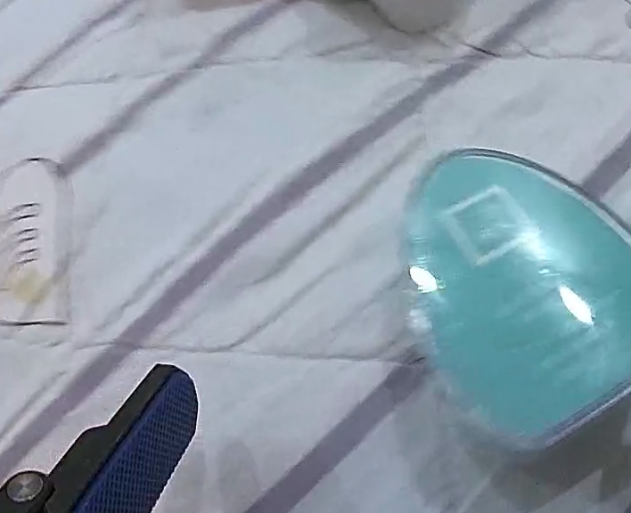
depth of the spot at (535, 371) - 3.9 in
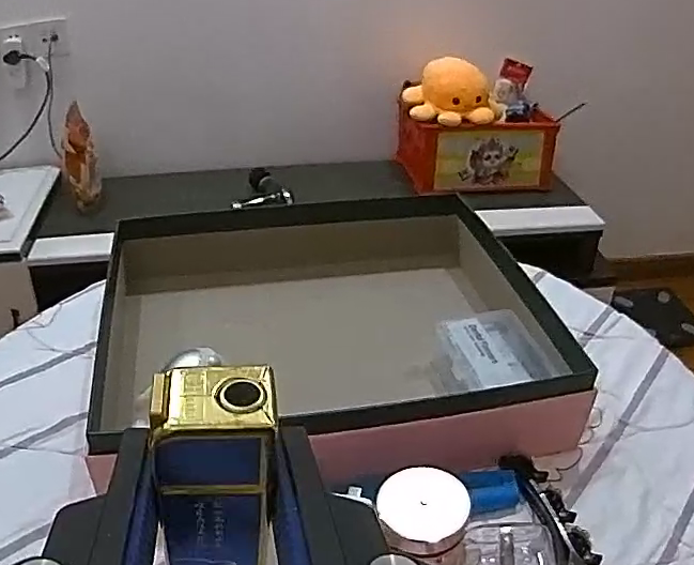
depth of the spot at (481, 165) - 54.5 in
